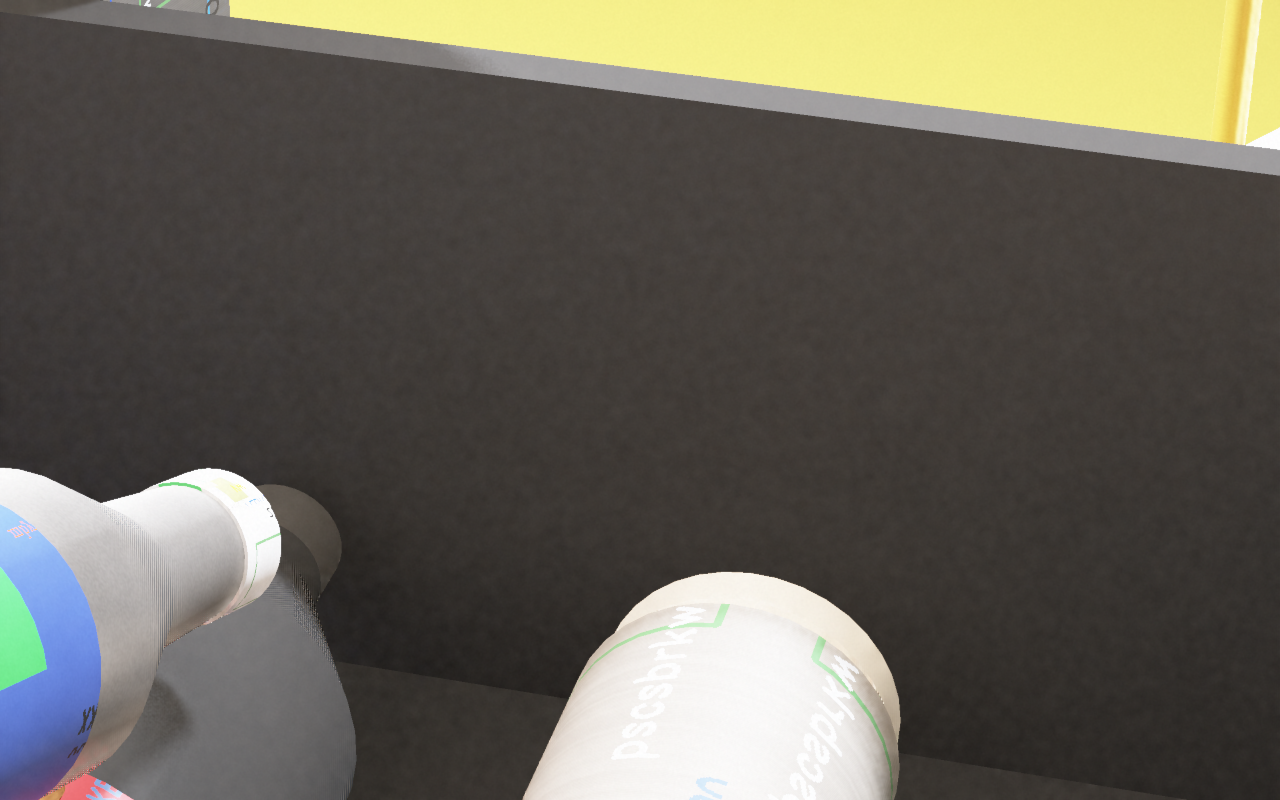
From the point at x=438, y=509, how far is the point at x=193, y=162 (mm)?
roughly 104 millimetres
How far is the point at x=848, y=713 away from the point at x=1152, y=475 (mm)?
roughly 97 millimetres
is the camera less than 2000 millimetres away from the point at x=985, y=588
Reply YES or NO.
YES
How far does the point at x=802, y=163 sit from the point at x=998, y=675 (mm)?
roughly 139 millimetres
What depth does the camera see the point at x=998, y=675 at (mm)?
roughly 850 millimetres
Estimate the camera's range to the point at x=802, y=163. [mm]
roughly 796 millimetres
How far from the camera would you say the point at x=438, y=509 is (mm)?
roughly 866 millimetres
